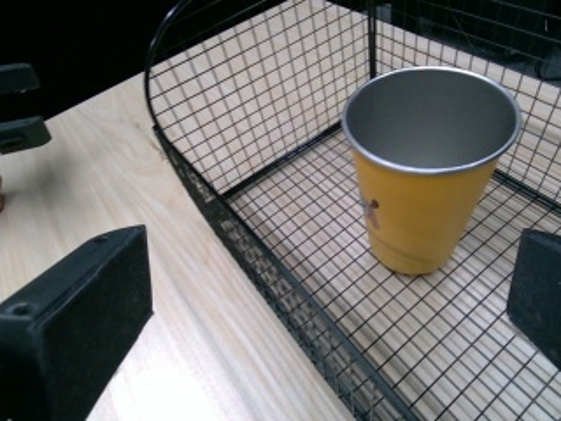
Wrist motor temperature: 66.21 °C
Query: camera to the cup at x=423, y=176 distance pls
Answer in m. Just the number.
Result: 0.17
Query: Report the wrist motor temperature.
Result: The wrist motor temperature is 66.21 °C.
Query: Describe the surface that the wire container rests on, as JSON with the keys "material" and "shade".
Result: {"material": "wood", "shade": "light"}
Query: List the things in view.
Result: A yellow metal cup, a black wire basket, a light wooden surface and the dark fingers of a gripper are in view.
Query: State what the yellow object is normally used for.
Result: Holding drinks
